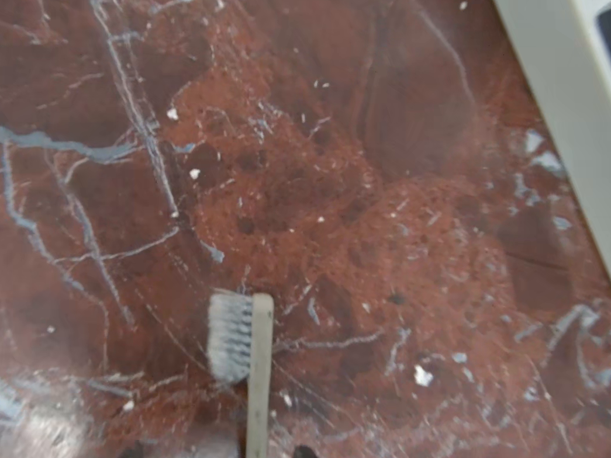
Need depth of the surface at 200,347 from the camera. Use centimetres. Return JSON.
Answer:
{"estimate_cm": 10}
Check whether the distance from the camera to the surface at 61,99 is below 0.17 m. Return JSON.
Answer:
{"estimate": true}
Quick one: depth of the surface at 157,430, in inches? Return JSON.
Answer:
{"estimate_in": 4}
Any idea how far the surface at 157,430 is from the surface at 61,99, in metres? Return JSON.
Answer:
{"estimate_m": 0.09}
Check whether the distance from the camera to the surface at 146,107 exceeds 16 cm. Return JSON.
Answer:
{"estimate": false}
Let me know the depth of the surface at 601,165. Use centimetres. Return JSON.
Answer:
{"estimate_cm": 13}
